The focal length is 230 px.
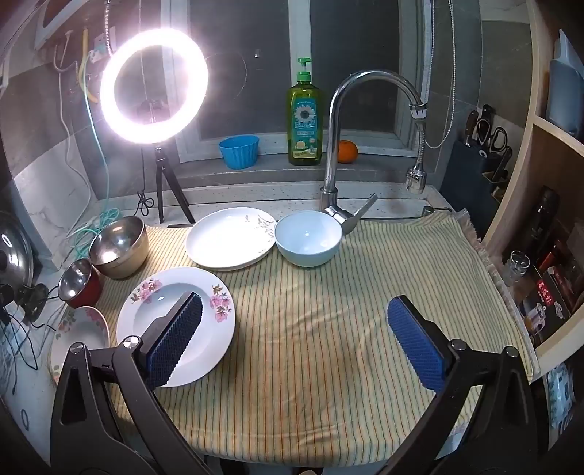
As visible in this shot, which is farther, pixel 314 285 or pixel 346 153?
pixel 346 153

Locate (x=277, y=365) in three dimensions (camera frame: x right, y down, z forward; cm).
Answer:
(-1.9, 17.2, 25.2)

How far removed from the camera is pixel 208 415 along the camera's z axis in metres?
0.192

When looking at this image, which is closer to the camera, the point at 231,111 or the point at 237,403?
the point at 237,403

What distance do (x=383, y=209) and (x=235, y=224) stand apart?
0.378m

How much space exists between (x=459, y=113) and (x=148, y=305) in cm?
83.7

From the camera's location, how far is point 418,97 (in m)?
0.307

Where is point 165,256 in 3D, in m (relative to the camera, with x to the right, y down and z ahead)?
(-0.256, 0.050, 0.400)

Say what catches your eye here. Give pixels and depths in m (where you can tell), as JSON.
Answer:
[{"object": "chrome faucet", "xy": [332, 146], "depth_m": 0.378}, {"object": "knife block", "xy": [481, 164]}, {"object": "green dish soap bottle", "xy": [304, 117], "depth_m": 0.489}]

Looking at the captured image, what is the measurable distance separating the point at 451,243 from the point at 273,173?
0.462 meters

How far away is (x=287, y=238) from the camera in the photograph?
1.256 ft

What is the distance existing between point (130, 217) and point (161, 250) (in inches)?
4.09

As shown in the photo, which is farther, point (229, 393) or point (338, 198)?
point (338, 198)

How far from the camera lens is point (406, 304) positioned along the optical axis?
9.1 centimetres

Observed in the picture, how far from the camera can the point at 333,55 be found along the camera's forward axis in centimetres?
48.2

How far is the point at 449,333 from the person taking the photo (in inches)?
10.20

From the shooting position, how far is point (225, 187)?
0.586m

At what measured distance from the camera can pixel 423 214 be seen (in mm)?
474
